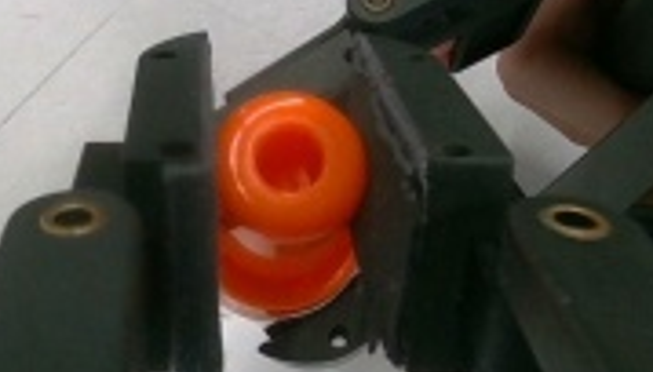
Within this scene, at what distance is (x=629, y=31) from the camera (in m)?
0.174

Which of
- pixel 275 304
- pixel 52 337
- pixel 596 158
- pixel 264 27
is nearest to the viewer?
pixel 52 337

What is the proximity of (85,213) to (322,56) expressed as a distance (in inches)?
2.51

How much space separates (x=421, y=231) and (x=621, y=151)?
0.053 meters

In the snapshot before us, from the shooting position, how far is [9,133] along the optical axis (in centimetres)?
20.1

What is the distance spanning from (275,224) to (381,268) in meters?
0.014

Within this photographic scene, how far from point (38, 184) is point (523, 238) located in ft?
0.494

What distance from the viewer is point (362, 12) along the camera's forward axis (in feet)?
0.428

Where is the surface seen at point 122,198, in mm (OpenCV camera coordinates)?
(-22, 1, 81)

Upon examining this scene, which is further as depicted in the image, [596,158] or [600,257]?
[596,158]

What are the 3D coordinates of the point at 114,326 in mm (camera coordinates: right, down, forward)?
(-16, 11, 59)

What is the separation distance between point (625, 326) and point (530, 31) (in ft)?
0.408

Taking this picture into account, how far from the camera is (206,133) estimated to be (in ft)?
0.274

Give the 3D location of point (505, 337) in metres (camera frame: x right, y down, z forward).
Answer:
(0.017, 0.015, 0.079)

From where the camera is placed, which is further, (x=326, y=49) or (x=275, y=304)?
(x=326, y=49)

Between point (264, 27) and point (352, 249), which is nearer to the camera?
point (352, 249)

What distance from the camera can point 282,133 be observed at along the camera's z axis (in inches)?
3.98

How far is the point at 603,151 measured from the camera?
12.2 cm

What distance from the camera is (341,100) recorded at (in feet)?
0.392

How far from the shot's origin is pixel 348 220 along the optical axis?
0.102 metres

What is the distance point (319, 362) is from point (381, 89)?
0.041m

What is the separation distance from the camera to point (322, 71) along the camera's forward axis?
127 mm

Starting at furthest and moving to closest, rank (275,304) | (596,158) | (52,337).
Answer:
(596,158) → (275,304) → (52,337)
